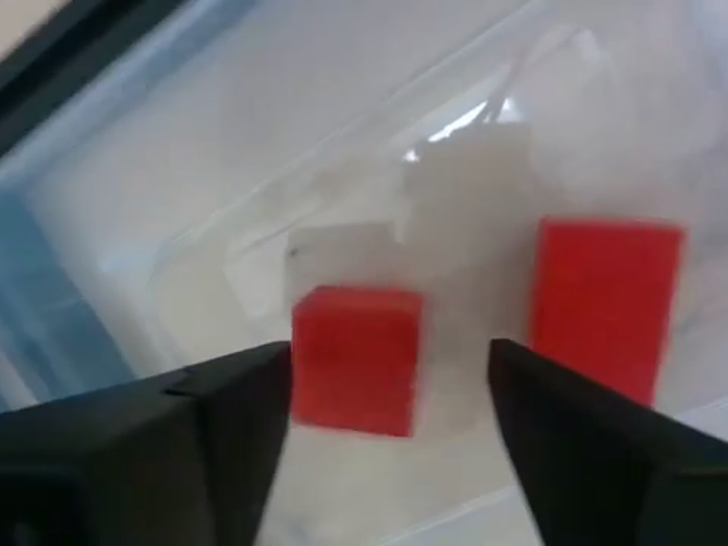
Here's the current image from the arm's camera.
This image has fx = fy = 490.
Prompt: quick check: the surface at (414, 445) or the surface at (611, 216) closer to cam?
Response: The surface at (611, 216).

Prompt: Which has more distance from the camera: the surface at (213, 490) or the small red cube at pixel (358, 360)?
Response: The small red cube at pixel (358, 360).

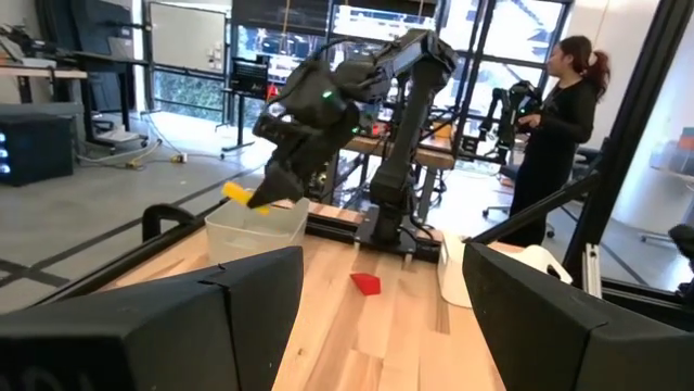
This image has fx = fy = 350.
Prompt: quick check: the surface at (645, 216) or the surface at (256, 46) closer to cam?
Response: The surface at (645, 216).

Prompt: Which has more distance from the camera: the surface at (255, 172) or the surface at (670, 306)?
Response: The surface at (255, 172).

